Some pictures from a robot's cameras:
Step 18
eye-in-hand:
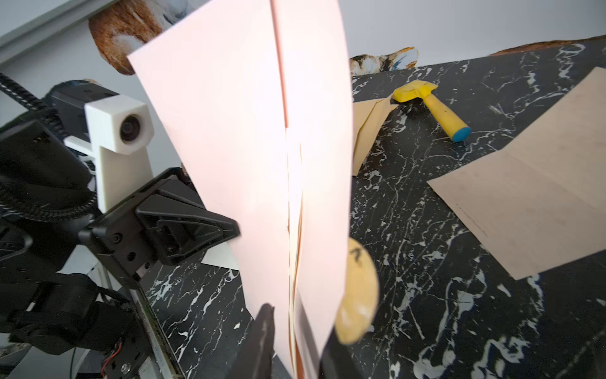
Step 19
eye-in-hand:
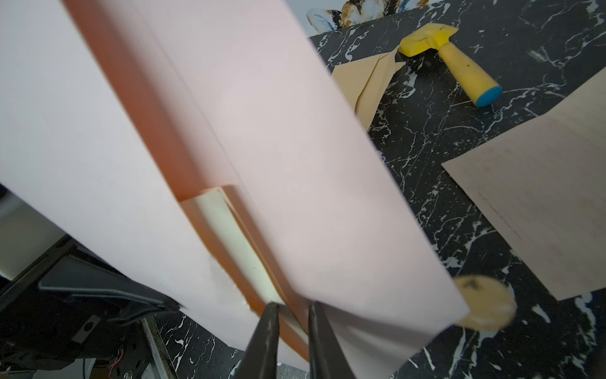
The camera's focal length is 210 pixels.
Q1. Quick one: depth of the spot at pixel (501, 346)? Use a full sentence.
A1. Looking through the camera, the spot at pixel (501, 346) is about 16.2cm away.

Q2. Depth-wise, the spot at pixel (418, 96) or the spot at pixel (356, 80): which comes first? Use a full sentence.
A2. Between the spot at pixel (418, 96) and the spot at pixel (356, 80), the one more in the foreground is the spot at pixel (418, 96).

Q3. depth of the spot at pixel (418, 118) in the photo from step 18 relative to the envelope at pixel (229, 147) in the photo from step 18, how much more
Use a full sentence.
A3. Taking the envelope at pixel (229, 147) in the photo from step 18 as the reference, the spot at pixel (418, 118) in the photo from step 18 is farther away by 25.3cm.

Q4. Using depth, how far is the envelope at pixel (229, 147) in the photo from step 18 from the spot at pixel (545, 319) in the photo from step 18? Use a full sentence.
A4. A straight line from the envelope at pixel (229, 147) in the photo from step 18 to the spot at pixel (545, 319) in the photo from step 18 would be 29.5cm long.

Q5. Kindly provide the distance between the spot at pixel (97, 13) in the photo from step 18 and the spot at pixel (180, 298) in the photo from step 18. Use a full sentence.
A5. The actual distance between the spot at pixel (97, 13) in the photo from step 18 and the spot at pixel (180, 298) in the photo from step 18 is close to 63.9cm.

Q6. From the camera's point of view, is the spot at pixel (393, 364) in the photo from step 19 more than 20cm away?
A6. Nope

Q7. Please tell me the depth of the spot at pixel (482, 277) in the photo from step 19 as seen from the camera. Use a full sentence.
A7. The camera sees the spot at pixel (482, 277) in the photo from step 19 at a depth of 18.5cm.

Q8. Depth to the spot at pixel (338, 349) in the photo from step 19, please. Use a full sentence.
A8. The camera depth at the spot at pixel (338, 349) in the photo from step 19 is 6.1cm.

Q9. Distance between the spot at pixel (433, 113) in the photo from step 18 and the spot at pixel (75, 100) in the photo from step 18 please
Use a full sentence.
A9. Going straight from the spot at pixel (433, 113) in the photo from step 18 to the spot at pixel (75, 100) in the photo from step 18 covers 43.9cm.

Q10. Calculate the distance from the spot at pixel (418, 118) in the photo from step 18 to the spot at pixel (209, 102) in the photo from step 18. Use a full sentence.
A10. The estimated distance from the spot at pixel (209, 102) in the photo from step 18 to the spot at pixel (418, 118) in the photo from step 18 is 39.1cm.

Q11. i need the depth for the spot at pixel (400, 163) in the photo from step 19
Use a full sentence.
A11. The camera sees the spot at pixel (400, 163) in the photo from step 19 at a depth of 27.2cm.

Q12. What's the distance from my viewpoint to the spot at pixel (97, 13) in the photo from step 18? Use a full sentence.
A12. The distance from the camera to the spot at pixel (97, 13) in the photo from step 18 comes out to 50.0cm.

